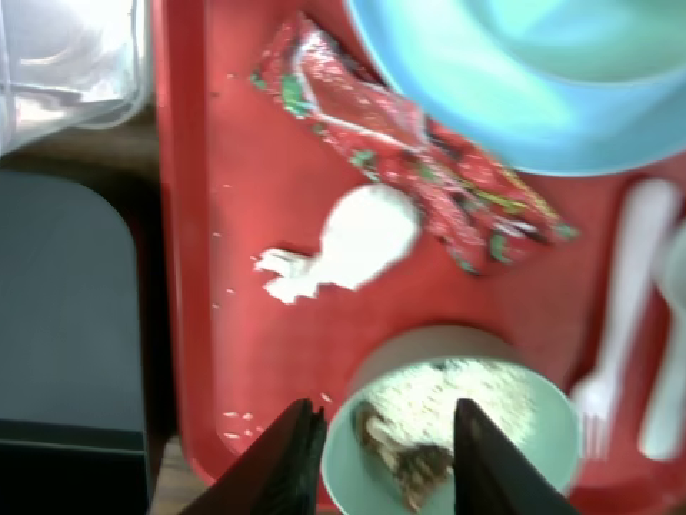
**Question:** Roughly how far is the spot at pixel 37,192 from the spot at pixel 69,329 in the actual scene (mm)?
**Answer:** 71 mm

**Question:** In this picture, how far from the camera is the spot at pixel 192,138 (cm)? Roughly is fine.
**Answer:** 20 cm

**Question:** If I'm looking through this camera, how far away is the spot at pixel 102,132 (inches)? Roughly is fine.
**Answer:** 8 in

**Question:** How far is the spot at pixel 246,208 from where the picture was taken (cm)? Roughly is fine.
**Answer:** 21 cm

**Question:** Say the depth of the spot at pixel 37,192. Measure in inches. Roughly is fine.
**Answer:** 9 in

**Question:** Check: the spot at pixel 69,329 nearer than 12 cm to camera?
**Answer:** nope

